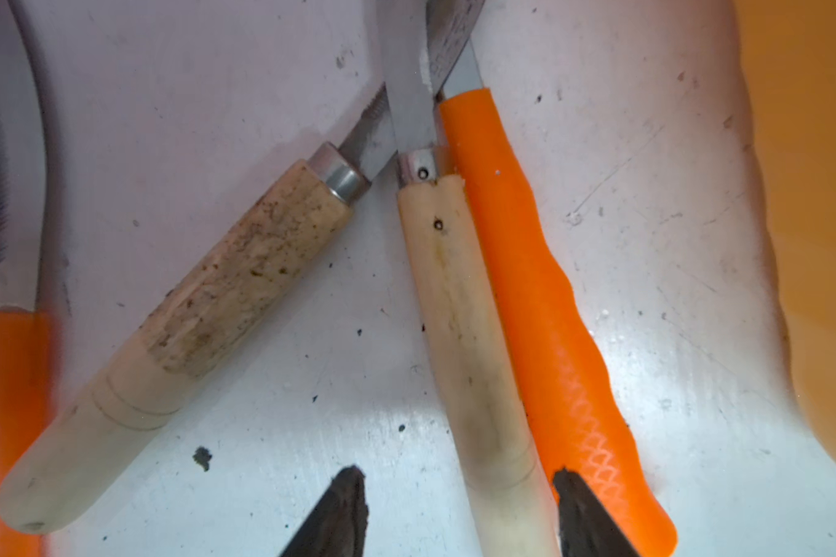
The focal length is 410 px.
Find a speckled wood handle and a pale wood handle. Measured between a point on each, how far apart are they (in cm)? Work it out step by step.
Speckled wood handle: at (218, 294), depth: about 11.4 cm
Pale wood handle: at (474, 376), depth: about 11.4 cm
Gap in the image plane: about 7.4 cm
Depth gap = 11.4 - 11.4 = 0.0 cm
Straight-line distance = sqrt(gap in the image plane^2 + depth gap^2) = sqrt(7.4^2 + 0.0^2) = 7.4 cm
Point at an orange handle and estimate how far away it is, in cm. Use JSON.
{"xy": [537, 313], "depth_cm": 12.4}
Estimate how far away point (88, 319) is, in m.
0.133
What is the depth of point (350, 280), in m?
0.134
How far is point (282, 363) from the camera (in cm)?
13.6
